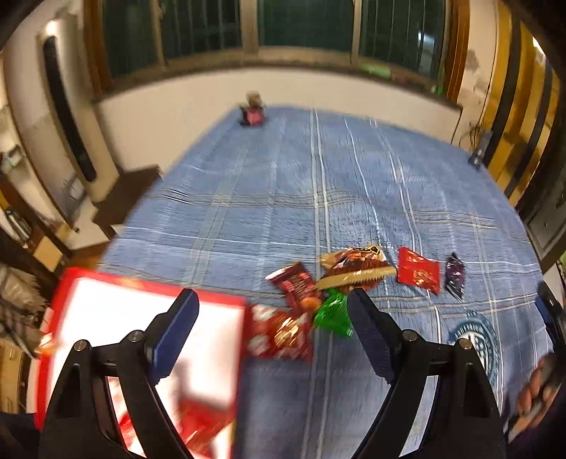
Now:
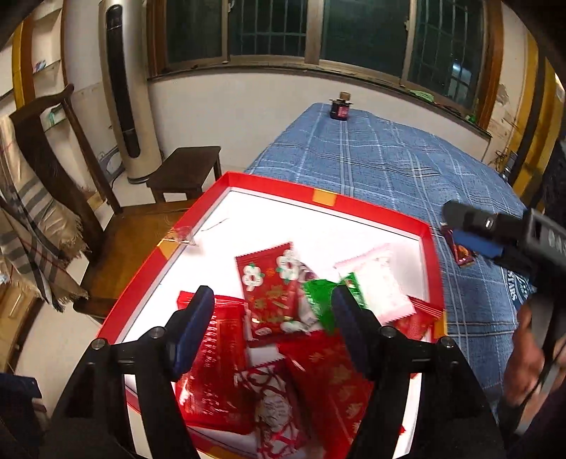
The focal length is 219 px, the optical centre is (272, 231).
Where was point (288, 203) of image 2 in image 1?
[126, 294]
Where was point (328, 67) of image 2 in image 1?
[268, 57]
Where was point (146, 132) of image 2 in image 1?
[99, 155]
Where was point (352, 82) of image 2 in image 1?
[294, 69]
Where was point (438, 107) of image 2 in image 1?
[396, 83]
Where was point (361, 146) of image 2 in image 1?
[254, 171]
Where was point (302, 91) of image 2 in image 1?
[243, 87]
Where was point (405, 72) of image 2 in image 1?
[356, 49]
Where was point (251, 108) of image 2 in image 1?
[194, 113]
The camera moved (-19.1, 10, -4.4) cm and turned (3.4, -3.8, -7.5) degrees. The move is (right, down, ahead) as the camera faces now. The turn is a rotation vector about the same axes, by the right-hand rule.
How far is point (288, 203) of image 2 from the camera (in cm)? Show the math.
Same point in image 1: (126, 294)
Lens distortion: too large to triangulate
Estimated depth ≈ 26.3 cm
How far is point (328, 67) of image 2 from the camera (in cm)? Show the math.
Same point in image 1: (268, 57)
Lens distortion: too large to triangulate
Estimated depth ≈ 109.8 cm
